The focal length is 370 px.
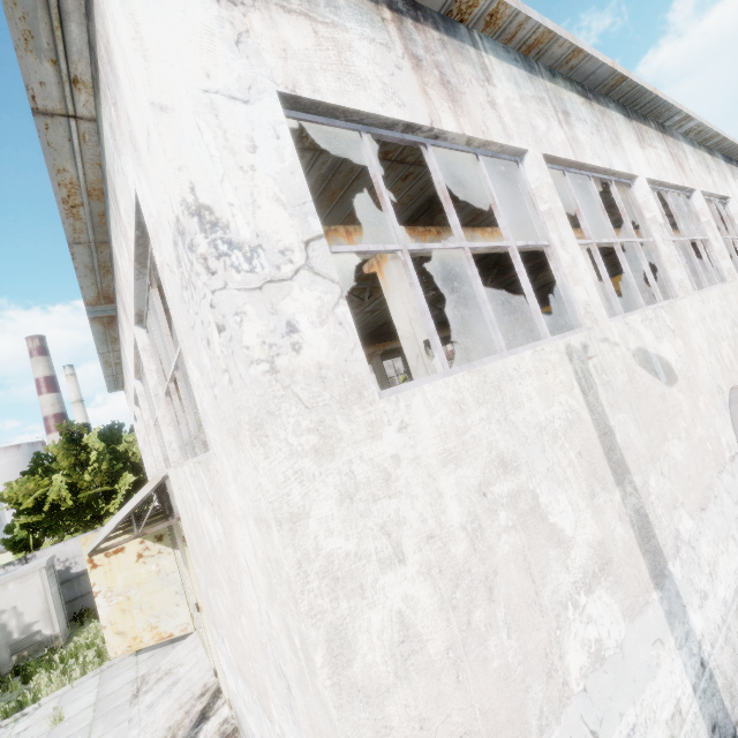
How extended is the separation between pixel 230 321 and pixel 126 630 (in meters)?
14.3

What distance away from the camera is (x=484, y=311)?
402cm

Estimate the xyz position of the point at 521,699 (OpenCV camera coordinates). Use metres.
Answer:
(1.13, 2.45, 2.74)

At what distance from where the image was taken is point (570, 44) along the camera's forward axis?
6.04m

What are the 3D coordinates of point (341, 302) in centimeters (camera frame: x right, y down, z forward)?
(-21, -50, 280)

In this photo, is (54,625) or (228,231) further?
(54,625)

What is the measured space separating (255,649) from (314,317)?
11.0ft

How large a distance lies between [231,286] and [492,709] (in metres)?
3.42

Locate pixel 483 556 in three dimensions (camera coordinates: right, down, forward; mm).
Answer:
(900, 1470, 2895)

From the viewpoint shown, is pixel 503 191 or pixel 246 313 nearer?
pixel 246 313

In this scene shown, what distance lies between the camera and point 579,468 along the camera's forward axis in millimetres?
3857

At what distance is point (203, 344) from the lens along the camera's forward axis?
2.62 m

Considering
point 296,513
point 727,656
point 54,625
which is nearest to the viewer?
point 296,513

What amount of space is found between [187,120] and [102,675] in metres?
16.2

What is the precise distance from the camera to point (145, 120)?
258 cm

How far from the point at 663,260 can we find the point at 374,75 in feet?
23.0

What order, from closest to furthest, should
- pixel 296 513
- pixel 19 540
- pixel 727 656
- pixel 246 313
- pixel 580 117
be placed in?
pixel 296 513, pixel 246 313, pixel 727 656, pixel 580 117, pixel 19 540

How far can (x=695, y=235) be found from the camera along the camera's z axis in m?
9.30

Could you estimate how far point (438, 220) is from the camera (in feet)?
37.1

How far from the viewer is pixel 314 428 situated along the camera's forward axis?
2.43 metres

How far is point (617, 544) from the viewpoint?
3.87 meters

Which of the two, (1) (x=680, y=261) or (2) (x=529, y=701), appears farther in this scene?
(1) (x=680, y=261)

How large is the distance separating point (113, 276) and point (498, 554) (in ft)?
29.0
